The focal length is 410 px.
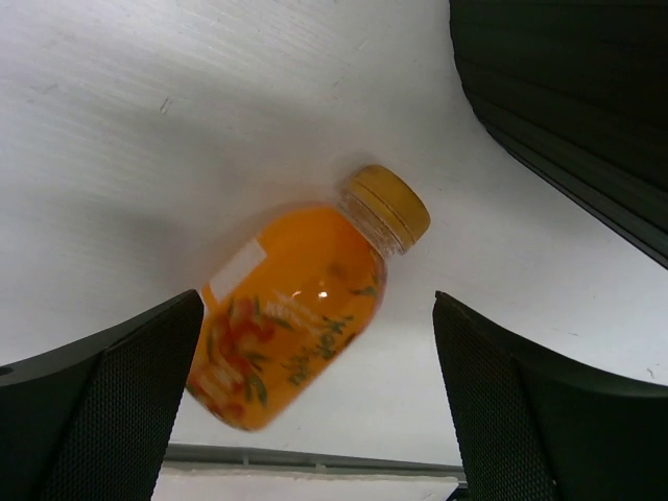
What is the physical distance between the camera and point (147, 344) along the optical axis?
0.108 metres

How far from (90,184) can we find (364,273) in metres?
0.120

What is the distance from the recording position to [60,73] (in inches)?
5.76

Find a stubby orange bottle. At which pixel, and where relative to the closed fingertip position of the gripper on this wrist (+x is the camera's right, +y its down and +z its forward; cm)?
[297, 313], offset (-0.7, 0.4, 0.2)

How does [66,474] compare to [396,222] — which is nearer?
[66,474]

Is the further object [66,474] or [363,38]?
[363,38]

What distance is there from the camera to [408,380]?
0.921ft

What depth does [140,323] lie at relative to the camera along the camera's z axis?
0.367 feet

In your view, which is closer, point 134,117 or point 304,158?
point 134,117

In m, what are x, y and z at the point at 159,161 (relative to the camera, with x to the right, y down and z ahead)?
(-0.073, -0.040, 0.170)

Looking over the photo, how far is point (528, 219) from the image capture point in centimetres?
22.9

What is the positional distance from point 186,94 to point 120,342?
0.105m

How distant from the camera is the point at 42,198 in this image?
0.549 feet

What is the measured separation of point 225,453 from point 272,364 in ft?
0.554

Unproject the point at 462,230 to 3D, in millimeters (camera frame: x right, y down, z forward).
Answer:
(70, -15, 223)

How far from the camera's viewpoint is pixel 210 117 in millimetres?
165

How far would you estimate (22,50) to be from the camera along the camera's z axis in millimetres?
141

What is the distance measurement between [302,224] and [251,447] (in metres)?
0.195
